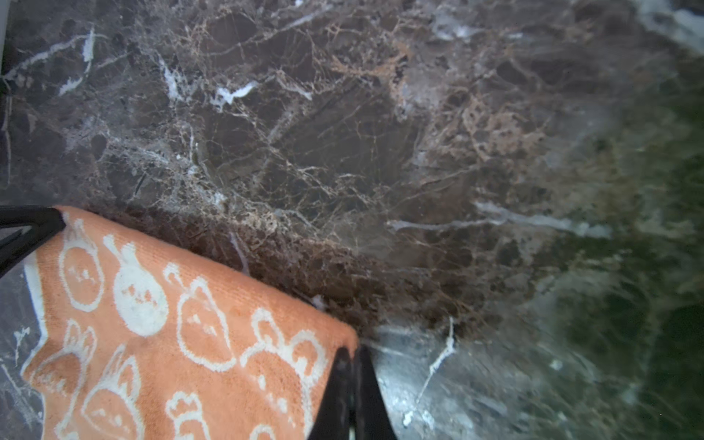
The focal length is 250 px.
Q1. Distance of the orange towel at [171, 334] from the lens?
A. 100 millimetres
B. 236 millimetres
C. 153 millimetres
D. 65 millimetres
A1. C.

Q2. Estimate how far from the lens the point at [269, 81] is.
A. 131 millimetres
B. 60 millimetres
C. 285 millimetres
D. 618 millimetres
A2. A.

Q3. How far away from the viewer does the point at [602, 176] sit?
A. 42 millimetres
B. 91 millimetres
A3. B.

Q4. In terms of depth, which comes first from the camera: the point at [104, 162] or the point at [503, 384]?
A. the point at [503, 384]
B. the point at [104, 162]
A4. A.

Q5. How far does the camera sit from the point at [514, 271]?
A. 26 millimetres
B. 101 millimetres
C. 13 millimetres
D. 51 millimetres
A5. B.

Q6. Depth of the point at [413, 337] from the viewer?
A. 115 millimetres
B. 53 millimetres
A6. A.

